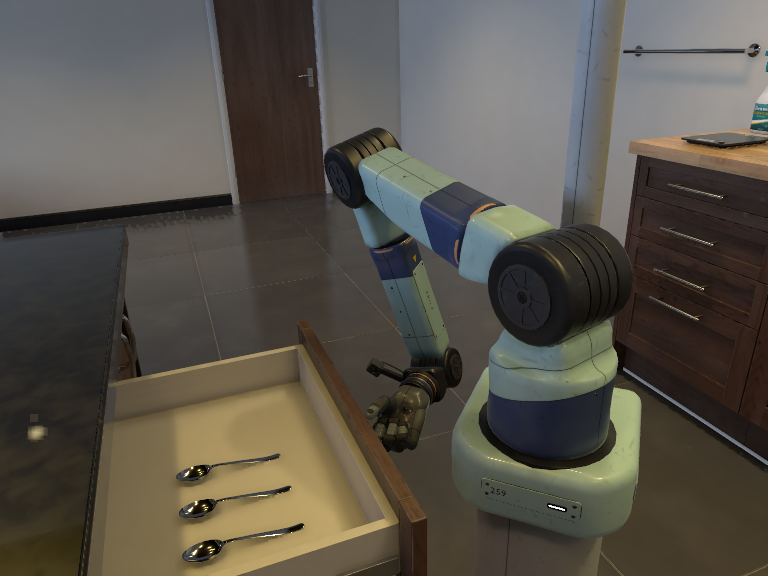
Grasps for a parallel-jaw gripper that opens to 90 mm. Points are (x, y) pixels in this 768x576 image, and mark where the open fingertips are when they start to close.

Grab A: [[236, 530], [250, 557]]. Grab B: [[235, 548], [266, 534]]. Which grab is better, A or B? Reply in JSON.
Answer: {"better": "A", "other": "too_narrow"}

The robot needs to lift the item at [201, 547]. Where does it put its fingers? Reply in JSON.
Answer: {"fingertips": [[236, 530], [237, 562]]}

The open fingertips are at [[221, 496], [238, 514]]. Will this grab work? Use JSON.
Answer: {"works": true}

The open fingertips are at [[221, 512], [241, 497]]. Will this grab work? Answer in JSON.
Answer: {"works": false, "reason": "slips"}

